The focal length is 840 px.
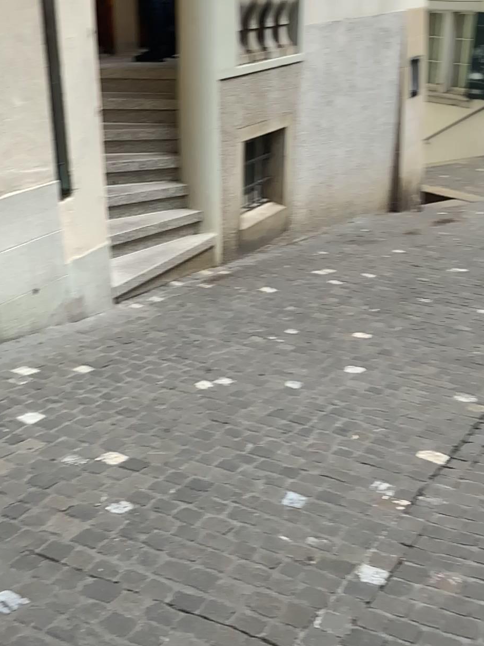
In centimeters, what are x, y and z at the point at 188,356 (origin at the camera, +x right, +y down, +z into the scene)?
(-28, 18, 444)

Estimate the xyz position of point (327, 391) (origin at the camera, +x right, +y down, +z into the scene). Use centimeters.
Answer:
(42, 34, 415)

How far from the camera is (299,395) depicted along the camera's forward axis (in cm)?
406

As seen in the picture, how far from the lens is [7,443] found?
327 cm

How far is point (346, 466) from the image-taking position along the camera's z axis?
3.38m

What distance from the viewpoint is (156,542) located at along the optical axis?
106 inches

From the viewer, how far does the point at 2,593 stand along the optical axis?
2.34m

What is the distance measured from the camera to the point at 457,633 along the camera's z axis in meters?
2.36

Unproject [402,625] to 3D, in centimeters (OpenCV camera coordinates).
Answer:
(46, 87, 239)

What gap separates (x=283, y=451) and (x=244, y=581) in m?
0.97

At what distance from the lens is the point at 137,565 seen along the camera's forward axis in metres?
2.55

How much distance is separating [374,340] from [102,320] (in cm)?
161

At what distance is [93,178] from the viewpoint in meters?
4.87

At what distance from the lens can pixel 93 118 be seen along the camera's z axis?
4.85 m

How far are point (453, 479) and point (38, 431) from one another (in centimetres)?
170
